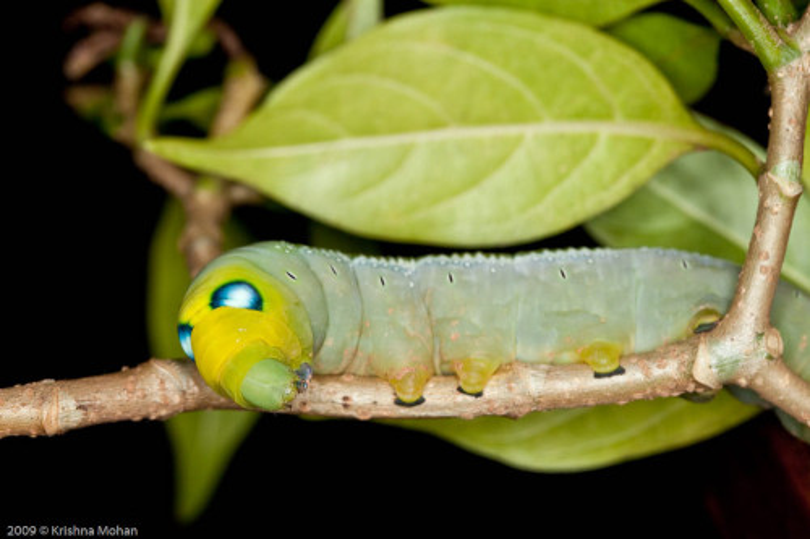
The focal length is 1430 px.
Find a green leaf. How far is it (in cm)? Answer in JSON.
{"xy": [459, 130], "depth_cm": 16.6}
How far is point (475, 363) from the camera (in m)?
0.149
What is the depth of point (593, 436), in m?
0.173
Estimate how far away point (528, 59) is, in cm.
16.4
